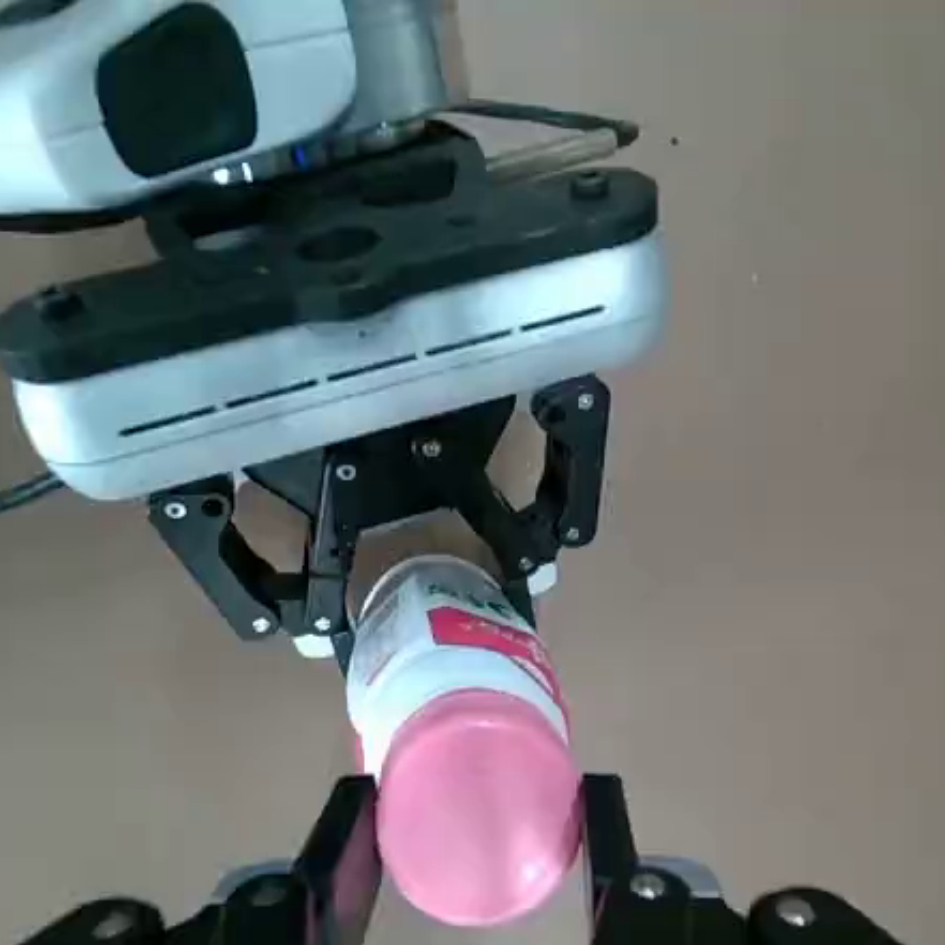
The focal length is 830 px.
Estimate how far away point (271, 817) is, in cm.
33.9
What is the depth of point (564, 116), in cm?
35.0
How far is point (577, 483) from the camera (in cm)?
20.5
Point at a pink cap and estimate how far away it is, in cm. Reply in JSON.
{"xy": [468, 802], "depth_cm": 14.4}
